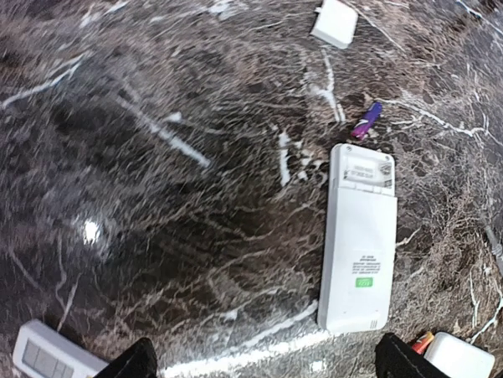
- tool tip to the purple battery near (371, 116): 194 millimeters.
